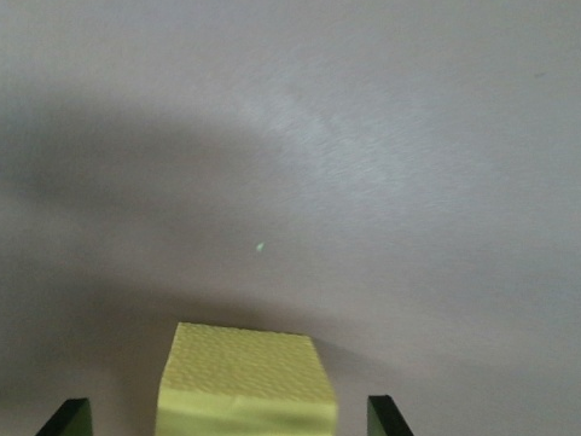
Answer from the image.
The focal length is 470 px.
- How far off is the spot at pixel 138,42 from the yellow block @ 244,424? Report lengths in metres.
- About 0.146 metres.
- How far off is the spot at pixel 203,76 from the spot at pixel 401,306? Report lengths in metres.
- About 0.130 metres.
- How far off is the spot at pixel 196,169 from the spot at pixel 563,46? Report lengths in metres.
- About 0.162 metres.
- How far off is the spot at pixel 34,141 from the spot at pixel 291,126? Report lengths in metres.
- About 0.104 metres.
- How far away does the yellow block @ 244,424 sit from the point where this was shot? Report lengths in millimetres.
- That's 144 millimetres.
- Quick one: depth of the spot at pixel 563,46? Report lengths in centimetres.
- About 20.3 centimetres.
